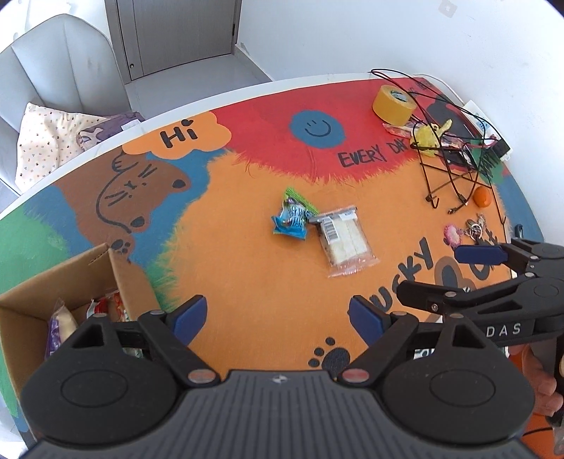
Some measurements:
Q: Report the depth value at the cardboard box at [71, 282].
A. 11.2 centimetres
B. 6.9 centimetres
C. 18.2 centimetres
A: C.
Q: Which is nearer in depth, the surface at [197, 423] or the surface at [295, 318]?
A. the surface at [197, 423]
B. the surface at [295, 318]
A: A.
Q: If you measured from the camera, would the small blue snack packet at [292, 218] or the surface at [241, 13] be closer?
A. the small blue snack packet at [292, 218]
B. the surface at [241, 13]
A: A.
Q: What's the depth of the surface at [419, 240] in this frame?
A. 4.8 centimetres
B. 18.1 centimetres
C. 35.1 centimetres
D. 9.3 centimetres
A: C.
Q: Give me the depth of the surface at [286, 148].
A. 37.4 centimetres
B. 17.1 centimetres
A: A.
Q: camera distance: the surface at [275, 99] less than the surface at [288, 204]?
A. No
B. Yes
A: A.
Q: Distance of the cardboard box at [71, 282] relative to the surface at [286, 148]?
A. 16.4 centimetres
B. 32.8 centimetres
A: B.
